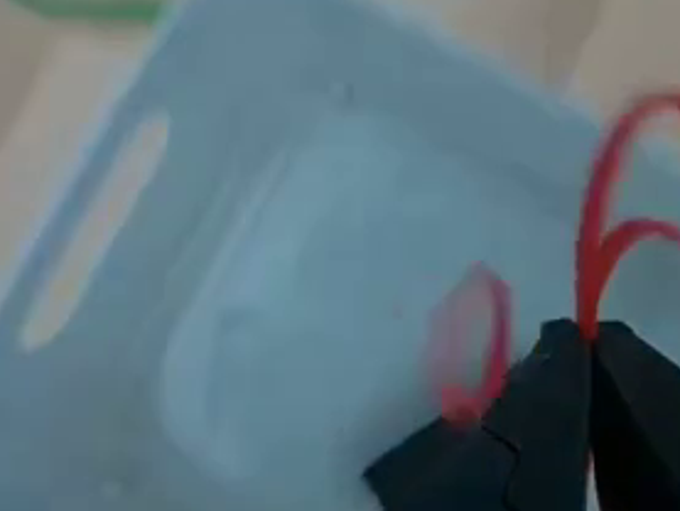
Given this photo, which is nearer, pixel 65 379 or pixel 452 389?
pixel 65 379

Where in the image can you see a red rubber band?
[651,175]

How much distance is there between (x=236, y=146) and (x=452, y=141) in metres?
0.061

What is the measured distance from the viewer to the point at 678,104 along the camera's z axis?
9.28 inches

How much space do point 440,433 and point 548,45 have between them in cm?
12.2

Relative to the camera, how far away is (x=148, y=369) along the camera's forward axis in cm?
23.5

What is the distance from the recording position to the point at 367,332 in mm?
233

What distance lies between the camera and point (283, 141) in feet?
0.773

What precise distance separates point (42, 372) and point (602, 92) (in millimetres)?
171

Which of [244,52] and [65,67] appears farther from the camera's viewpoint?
[65,67]

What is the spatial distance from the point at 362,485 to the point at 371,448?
0.034 feet

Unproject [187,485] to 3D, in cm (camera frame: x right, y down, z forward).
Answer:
(-4.0, 6.3, 23.3)

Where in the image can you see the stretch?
(592, 308)

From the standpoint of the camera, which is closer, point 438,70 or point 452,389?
point 438,70

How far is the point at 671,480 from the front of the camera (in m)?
0.063

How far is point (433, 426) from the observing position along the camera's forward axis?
0.228 metres

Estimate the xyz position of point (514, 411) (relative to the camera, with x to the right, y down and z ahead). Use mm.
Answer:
(17, 15, 76)

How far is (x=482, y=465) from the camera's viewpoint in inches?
2.58

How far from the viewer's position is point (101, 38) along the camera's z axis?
244 millimetres
